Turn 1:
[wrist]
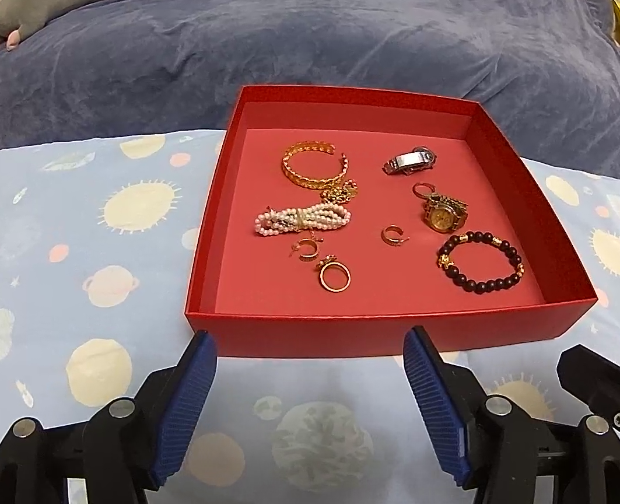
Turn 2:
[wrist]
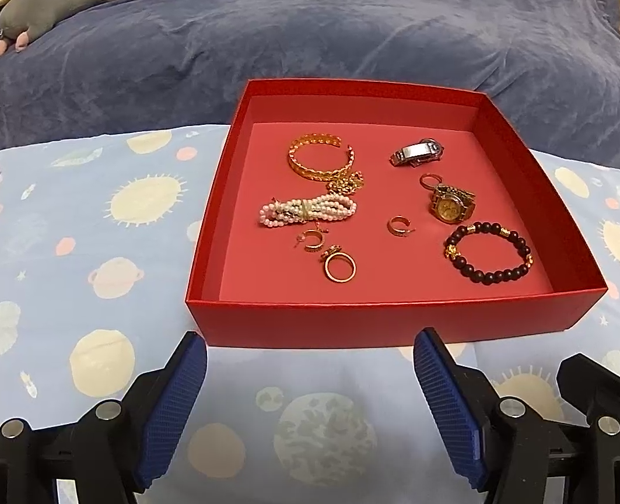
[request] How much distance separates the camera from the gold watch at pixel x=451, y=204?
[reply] Close to 25.2 cm.
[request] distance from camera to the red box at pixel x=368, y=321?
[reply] Estimated at 17.1 cm.
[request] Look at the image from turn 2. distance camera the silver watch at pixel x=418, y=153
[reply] Somewhere near 28.8 cm.
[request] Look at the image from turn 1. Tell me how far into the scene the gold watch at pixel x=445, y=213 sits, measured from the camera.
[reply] Roughly 25.7 cm from the viewpoint.
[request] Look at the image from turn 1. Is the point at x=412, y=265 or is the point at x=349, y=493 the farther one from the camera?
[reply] The point at x=412, y=265, by depth.
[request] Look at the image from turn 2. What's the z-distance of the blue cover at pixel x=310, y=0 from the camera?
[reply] The depth is 67.6 cm.
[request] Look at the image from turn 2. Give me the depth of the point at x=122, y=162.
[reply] Looks like 30.2 cm.
